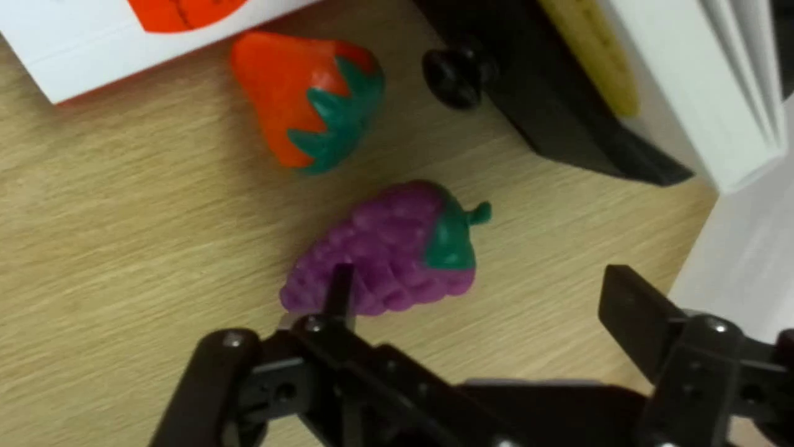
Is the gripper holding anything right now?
No, its black jaws are open and nothing appears to be gripped between them.
Say the depth of the box seen at x=539, y=106. Roughly is fine.
0.14 metres
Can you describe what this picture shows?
An open black gripper is over a light wooden surface with a purple toy bunch of grapes, a red toy strawberry with green leaves, a partly visible white item with a red print, and a black object with a knob beside some white items.
Of the thing seen at x=689, y=81 and the purple grape toy seen at x=384, y=248, which sits deeper in the scene?
the purple grape toy
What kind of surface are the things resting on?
A light wood-grain surface
